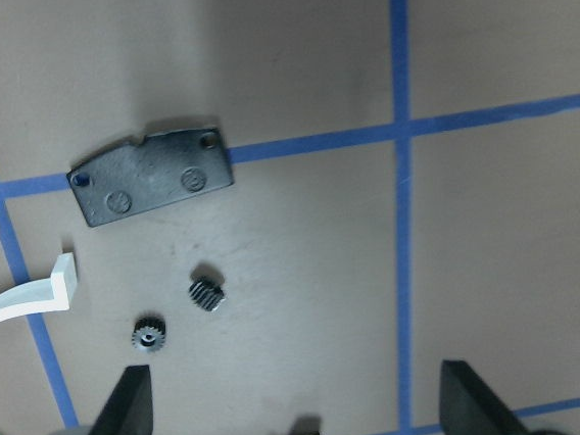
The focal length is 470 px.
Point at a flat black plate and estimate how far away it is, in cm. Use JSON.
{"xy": [151, 176], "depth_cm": 27.3}
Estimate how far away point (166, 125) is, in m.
0.27
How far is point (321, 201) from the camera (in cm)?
29.7
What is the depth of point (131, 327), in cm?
31.6
